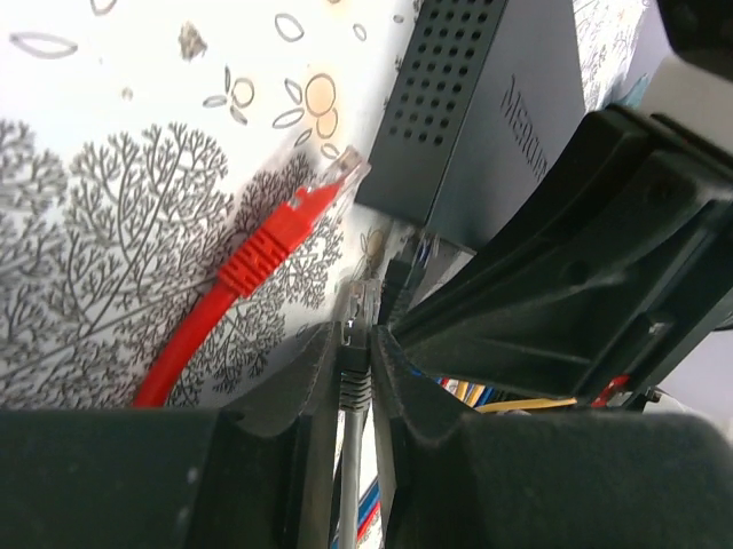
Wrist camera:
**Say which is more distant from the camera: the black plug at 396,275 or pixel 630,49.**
pixel 630,49

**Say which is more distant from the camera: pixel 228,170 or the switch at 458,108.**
the switch at 458,108

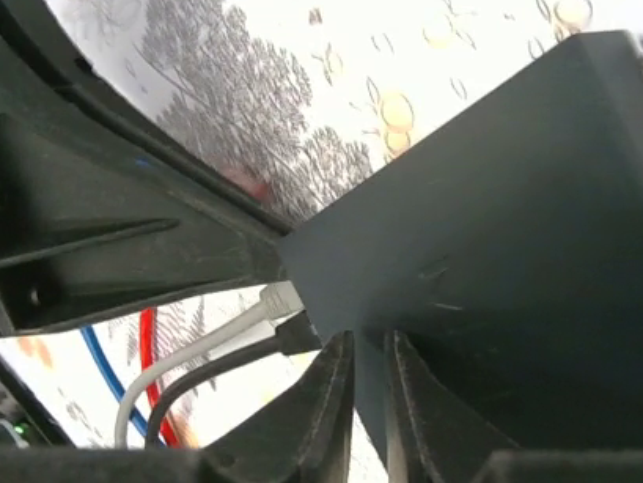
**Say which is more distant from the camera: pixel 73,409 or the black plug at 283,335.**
pixel 73,409

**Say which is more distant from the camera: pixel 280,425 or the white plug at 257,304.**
the white plug at 257,304

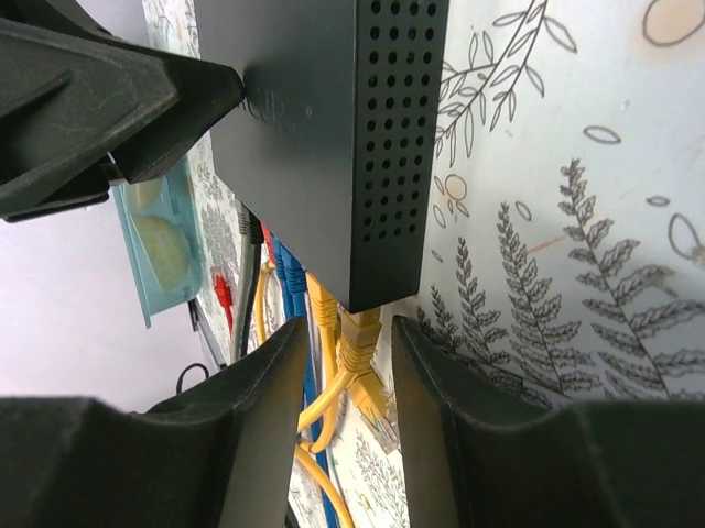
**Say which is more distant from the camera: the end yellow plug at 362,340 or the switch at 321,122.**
the end yellow plug

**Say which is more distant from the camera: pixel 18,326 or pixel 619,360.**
pixel 18,326

